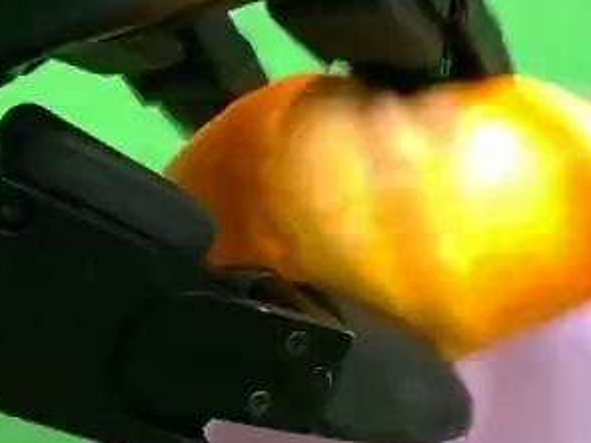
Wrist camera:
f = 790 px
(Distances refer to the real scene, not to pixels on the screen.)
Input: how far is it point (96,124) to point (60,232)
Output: Roughly 28.3 cm.
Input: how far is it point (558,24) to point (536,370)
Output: Roughly 26.4 cm.
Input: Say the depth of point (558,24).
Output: Roughly 40.8 cm.
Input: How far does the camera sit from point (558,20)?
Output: Roughly 41.1 cm.
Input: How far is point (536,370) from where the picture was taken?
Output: Roughly 20.2 cm.
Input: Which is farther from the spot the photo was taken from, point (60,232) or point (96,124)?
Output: Point (96,124).
